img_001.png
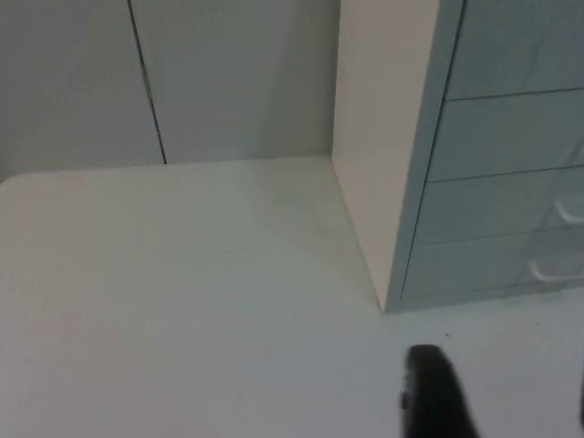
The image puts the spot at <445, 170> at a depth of 44 cm.
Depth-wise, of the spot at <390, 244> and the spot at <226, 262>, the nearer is the spot at <390, 244>.
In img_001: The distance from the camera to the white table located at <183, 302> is 57 cm.
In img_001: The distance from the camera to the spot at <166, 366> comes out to 52 cm.
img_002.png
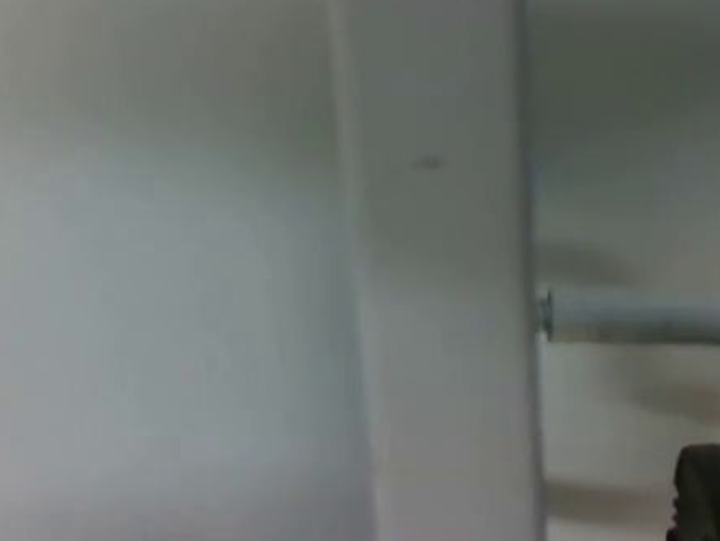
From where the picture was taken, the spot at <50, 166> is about 15 cm away.
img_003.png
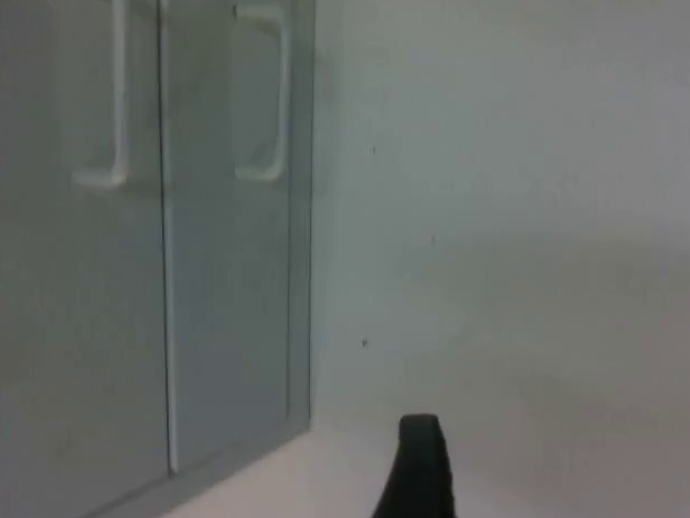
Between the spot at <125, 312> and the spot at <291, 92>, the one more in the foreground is the spot at <125, 312>.
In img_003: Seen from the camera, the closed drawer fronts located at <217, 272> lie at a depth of 30 cm.
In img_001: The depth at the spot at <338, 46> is 64 cm.
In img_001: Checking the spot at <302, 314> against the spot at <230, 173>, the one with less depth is the spot at <302, 314>.
